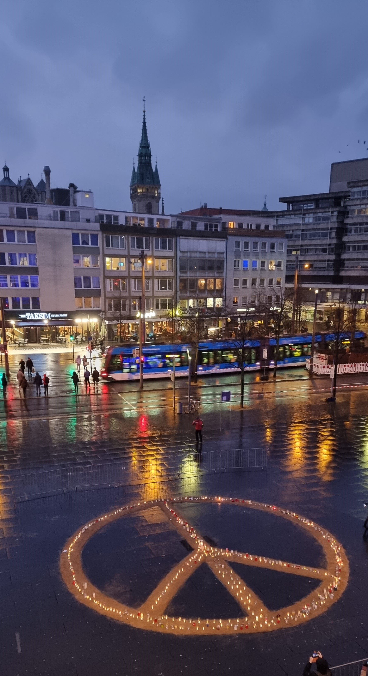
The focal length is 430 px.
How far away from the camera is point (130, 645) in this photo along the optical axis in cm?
891

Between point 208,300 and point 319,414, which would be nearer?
point 319,414

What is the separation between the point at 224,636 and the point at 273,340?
98.3ft

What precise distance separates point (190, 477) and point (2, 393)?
59.8ft

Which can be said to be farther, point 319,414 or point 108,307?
point 108,307

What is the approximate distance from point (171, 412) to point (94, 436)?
5.71 metres

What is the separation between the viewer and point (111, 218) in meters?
56.6

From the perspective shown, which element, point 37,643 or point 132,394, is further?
point 132,394

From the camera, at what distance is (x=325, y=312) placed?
7175cm

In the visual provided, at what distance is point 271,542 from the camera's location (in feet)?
41.5

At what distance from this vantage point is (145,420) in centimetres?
2438

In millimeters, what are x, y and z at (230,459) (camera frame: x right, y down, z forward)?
(2053, 5313, 18828)

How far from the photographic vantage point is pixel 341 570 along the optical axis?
11.4m

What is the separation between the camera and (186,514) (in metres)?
14.3

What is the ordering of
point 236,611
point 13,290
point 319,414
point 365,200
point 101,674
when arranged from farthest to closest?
point 365,200, point 13,290, point 319,414, point 236,611, point 101,674

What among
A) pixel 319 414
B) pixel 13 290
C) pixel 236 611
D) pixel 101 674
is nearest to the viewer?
pixel 101 674

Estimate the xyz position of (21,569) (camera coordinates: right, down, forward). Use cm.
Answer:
(-430, 610, 1135)

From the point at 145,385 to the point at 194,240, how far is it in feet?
97.3

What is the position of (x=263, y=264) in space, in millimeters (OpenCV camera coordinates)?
(11967, -11024, 64375)

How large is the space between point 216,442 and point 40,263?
35.9 m

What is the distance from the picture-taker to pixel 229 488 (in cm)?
1614

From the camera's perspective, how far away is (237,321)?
59.8 meters

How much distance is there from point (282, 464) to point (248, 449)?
1906 millimetres
